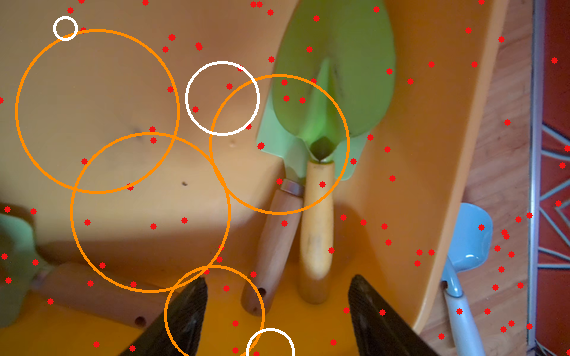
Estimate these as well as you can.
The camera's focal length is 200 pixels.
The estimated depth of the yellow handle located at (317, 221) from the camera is 0.135 m.
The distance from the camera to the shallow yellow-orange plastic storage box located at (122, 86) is 0.120 m.
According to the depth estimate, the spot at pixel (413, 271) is 0.119 m from the camera.
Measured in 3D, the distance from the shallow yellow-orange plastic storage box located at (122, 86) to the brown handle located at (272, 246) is 0.133 m.
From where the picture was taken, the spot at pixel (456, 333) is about 0.214 m away.
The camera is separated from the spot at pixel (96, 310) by 0.124 m.
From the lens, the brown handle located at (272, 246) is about 0.139 m away.
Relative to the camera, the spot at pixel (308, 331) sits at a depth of 0.138 m.
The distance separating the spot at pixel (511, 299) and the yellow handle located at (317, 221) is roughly 0.294 m.
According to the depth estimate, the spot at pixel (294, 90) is 0.125 m from the camera.
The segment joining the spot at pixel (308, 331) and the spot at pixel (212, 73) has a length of 0.173 m.
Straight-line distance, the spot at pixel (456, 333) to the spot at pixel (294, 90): 0.291 m.
